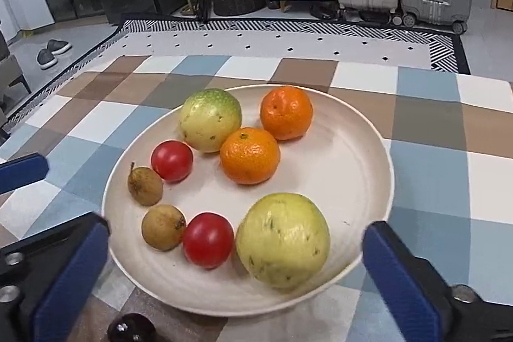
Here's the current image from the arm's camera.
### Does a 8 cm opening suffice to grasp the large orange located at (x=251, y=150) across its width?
Yes

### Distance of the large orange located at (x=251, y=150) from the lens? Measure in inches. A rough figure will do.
Approx. 10 in

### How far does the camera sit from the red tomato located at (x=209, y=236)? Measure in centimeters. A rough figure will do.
Approx. 20 cm

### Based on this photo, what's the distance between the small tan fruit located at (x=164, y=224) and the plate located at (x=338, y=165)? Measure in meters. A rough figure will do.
Approx. 0.14 m

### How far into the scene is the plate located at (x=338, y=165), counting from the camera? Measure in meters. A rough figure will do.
Approx. 0.26 m

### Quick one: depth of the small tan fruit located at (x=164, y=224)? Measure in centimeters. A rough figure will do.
Approx. 22 cm

